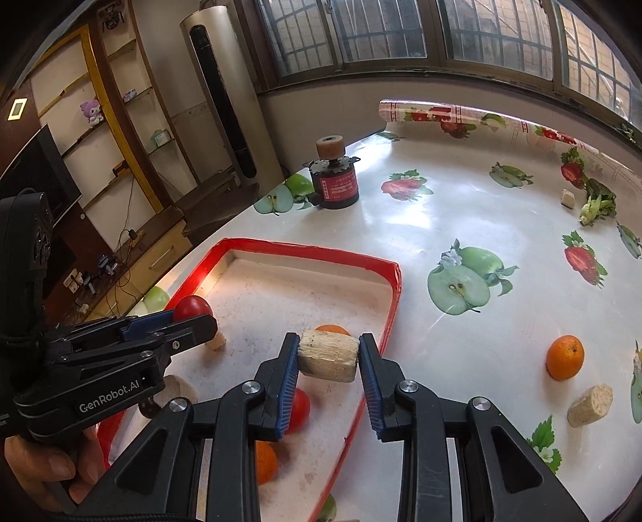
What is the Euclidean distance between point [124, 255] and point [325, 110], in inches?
I get 67.9 in.
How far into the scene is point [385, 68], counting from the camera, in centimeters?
99.3 cm, roughly.
